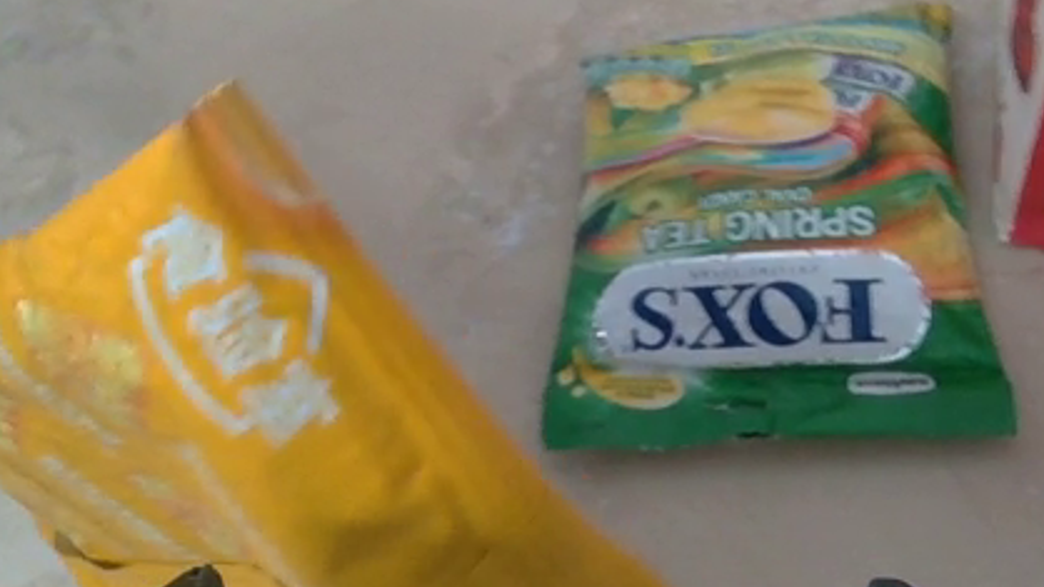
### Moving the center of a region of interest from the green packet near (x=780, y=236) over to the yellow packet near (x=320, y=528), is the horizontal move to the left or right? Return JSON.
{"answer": "left"}

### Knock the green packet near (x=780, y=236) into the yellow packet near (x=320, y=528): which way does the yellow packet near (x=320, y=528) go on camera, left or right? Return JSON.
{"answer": "left"}

